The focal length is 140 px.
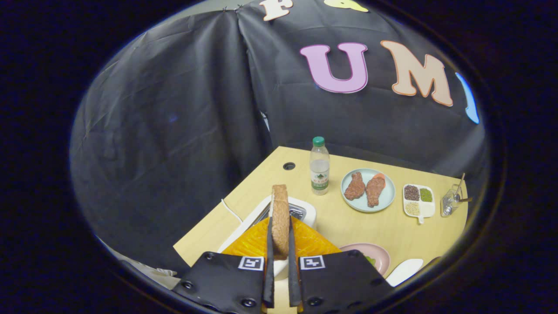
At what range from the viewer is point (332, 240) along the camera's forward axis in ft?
1.077

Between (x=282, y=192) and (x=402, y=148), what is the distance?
685 mm

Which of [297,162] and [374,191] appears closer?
[374,191]

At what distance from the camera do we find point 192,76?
466mm

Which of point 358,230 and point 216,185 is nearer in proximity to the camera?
point 358,230

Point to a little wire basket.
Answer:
(451,201)

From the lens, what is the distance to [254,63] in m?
0.617

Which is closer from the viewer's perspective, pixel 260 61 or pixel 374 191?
pixel 374 191

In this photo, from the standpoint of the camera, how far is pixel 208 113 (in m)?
0.607

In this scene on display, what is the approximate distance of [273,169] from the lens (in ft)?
2.151

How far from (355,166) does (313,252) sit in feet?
1.863

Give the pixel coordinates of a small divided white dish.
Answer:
(419, 200)

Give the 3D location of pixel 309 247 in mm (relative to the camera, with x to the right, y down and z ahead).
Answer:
(20, 71, 86)

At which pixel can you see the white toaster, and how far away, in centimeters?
(301, 211), 25.8 centimeters

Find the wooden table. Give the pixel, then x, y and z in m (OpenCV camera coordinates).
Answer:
(348, 226), at (0.197, 0.220, 0.352)

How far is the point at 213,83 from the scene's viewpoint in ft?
1.863

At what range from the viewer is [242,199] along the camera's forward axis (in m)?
0.532

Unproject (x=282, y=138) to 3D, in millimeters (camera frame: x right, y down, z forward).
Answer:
(-3, -166, 865)

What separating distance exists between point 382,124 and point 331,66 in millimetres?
384

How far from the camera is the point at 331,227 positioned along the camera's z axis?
365 mm

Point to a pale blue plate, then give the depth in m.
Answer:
[367, 190], 0.421 m

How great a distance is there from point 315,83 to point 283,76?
18.1 cm
